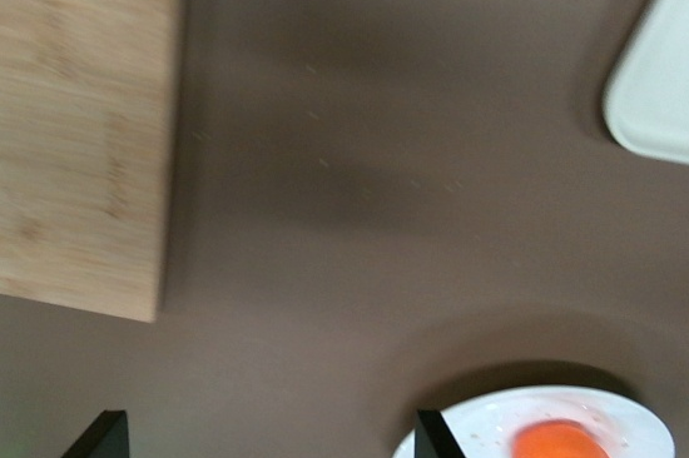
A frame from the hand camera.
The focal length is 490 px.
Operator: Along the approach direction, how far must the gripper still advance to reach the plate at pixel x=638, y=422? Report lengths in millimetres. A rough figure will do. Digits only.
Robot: 200
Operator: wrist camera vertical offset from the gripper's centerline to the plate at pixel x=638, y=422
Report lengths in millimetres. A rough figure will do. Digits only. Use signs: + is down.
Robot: 99
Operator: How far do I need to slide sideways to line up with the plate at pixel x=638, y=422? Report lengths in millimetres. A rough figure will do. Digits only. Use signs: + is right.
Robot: 269
